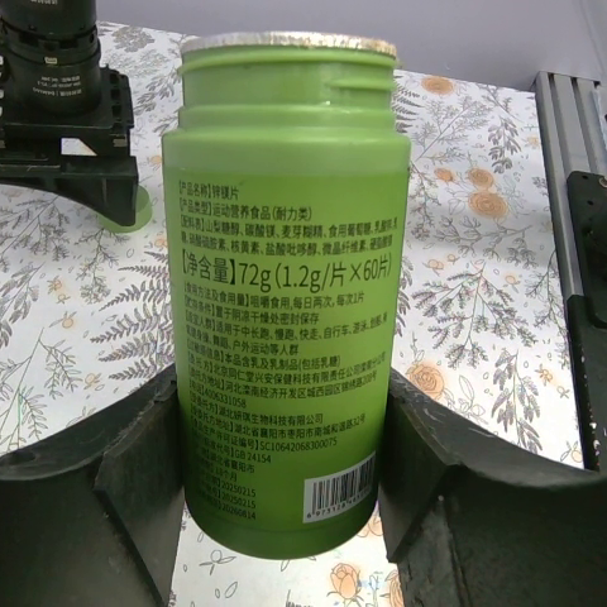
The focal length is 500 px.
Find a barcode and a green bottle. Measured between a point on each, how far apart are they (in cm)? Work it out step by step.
Barcode: at (334, 493), depth ~ 10.4 cm
Green bottle: at (287, 157), depth ~ 7.8 cm
Gap in the image plane ~ 6.4 cm
Depth gap = 10.4 - 7.8 = 2.6 cm
Distance = sqrt(gap in the image plane**2 + depth gap**2) = sqrt(6.4**2 + 2.6**2) = 6.9 cm
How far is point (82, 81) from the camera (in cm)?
32.6
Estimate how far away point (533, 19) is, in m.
0.61
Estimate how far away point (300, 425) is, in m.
0.10
